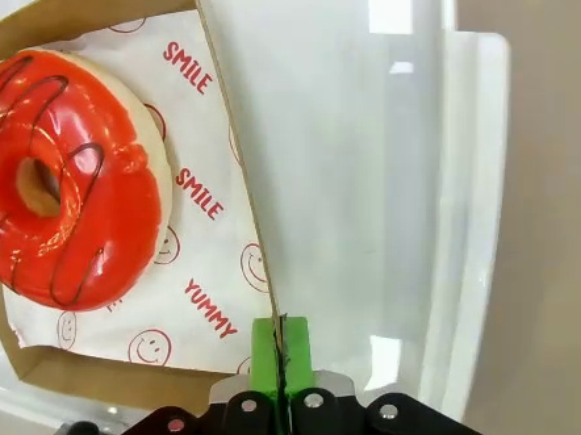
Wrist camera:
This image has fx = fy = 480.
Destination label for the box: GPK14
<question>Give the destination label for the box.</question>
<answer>GPK14</answer>
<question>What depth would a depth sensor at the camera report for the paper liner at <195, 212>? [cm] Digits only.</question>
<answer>17.3</answer>
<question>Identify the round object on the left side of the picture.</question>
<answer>It is a donut, possibly a toy one, with shiny red icing and dark drizzle.</answer>
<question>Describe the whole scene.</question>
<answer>A donut with glossy red icing and dark drizzled lines sits on printed paper inside a cardboard box. A black gripper with green fingertips is at the box's edge, and the box rests in a white plastic container. A plain brownish surface is visible on the right.</answer>
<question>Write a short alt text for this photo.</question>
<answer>A gripper with green fingertips holds the edge of a cardboard box containing a red-iced donut.</answer>
